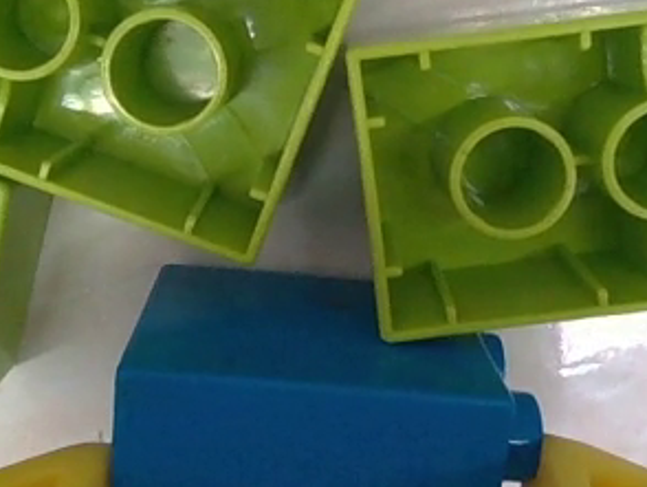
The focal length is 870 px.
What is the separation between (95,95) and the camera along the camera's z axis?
10.4cm

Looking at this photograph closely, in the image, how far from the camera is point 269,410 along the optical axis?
85 mm

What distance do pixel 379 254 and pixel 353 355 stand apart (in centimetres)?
1.1

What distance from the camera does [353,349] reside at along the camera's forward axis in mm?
94

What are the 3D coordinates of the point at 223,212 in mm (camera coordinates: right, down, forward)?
(-11, -4, 99)

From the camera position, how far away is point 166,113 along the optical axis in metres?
0.094

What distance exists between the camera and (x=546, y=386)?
0.393 ft

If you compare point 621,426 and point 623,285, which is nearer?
point 623,285

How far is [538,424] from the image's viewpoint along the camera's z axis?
9.2cm

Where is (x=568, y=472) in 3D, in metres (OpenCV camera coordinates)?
(0.024, 0.022, 0.085)

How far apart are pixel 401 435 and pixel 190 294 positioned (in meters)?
0.032

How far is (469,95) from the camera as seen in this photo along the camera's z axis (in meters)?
0.106

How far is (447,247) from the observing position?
11.1 centimetres

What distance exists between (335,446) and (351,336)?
1.5cm

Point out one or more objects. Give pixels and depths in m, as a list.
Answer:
- blue lego (295, 463): 0.086 m

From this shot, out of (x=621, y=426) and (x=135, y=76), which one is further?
(x=621, y=426)
